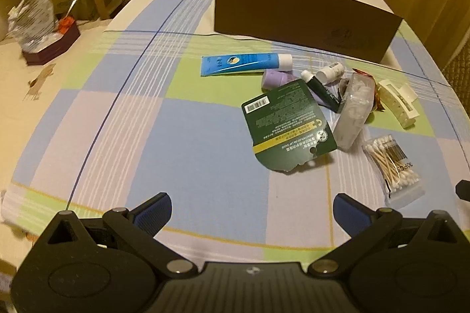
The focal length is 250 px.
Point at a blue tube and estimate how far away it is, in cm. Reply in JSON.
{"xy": [245, 63], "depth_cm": 35.6}
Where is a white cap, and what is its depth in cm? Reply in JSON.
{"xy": [284, 58], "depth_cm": 35.9}
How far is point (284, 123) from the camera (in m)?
0.289
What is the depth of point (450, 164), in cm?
30.9
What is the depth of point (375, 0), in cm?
45.2
